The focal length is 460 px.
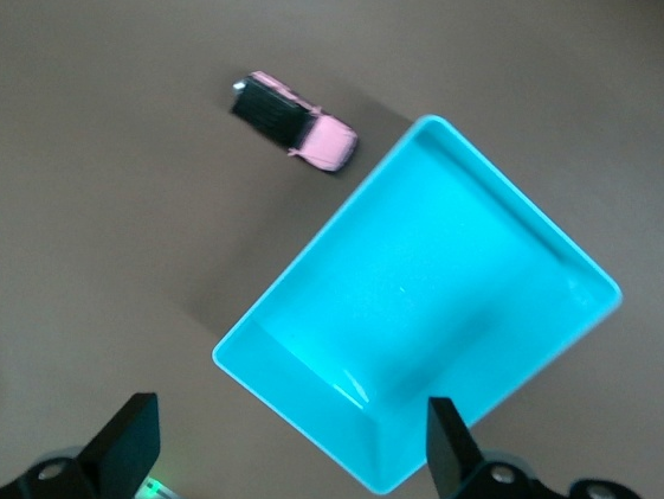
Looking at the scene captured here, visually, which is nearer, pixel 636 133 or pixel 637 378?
pixel 636 133

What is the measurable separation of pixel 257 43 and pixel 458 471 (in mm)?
460

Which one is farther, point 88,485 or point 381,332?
point 381,332

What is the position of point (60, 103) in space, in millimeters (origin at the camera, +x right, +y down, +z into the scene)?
(-306, -164, 505)

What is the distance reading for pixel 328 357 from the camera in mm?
550

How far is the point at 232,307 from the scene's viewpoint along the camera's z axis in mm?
552

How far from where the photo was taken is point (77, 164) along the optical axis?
0.52 meters

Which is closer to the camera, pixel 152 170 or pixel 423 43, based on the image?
pixel 423 43

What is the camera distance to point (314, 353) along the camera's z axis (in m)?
0.55

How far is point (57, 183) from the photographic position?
0.53m

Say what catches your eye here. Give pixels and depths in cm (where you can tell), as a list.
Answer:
- jeep (295, 123): 45.1 cm
- bin (315, 242)

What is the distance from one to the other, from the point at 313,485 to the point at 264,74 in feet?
1.69

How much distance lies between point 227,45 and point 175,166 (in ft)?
0.47

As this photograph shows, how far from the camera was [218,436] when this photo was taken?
0.60 meters

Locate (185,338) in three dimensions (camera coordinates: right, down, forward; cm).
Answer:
(-18.3, 11.0, 56.9)

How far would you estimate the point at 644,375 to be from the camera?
0.53 metres

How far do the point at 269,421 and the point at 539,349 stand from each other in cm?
34.0

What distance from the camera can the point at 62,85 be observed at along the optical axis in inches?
19.66
